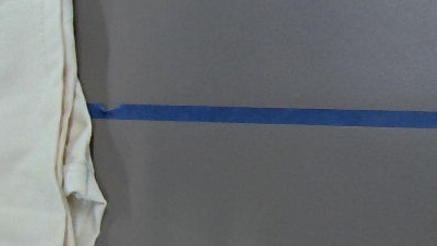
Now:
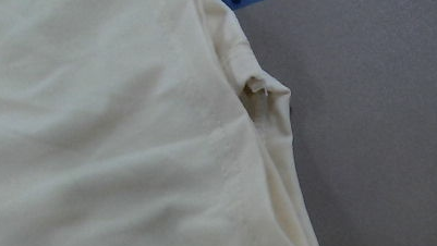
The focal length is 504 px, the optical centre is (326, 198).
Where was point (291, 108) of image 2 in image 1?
[106, 212]
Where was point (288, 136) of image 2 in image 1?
[95, 233]
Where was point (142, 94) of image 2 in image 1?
[9, 165]
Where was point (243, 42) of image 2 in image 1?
[81, 162]
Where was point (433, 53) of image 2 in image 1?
[213, 212]
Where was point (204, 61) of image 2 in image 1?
[52, 163]
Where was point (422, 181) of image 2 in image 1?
out of view
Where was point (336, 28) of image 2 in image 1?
[159, 164]
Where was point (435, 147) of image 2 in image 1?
out of view
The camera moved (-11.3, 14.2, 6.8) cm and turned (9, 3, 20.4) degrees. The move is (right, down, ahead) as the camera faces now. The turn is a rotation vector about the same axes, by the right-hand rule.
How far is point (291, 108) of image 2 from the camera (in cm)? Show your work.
Match in image 1: (106, 212)
Lens distortion: small
Without the rotation = (106, 212) rotated by (-9, -3, -20.4) degrees = (102, 377)
Shift in y = 377 − 108 = 269 px
Pixels from centre = 377 − 198 = 179 px
Depth = (focal length × move down − pixels from centre × move ahead) / shift = (504 × 14.2 − 179 × 6.8) / 269 = (7156.8 − 1217.2) / 269 = 5939.6 / 269 = 22.1 cm
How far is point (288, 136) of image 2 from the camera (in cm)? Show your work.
Match in image 1: (95, 233)
Lens distortion: small
Without the rotation = (95, 233) rotated by (-9, -3, -20.4) degrees = (97, 404)
Shift in y = 404 − 136 = 268 px
Pixels from centre = 404 − 198 = 206 px
Depth = (focal length × move down − pixels from centre × move ahead) / shift = (504 × 14.2 − 206 × 6.8) / 268 = (7156.8 − 1400.8) / 268 = 5756 / 268 = 21.5 cm
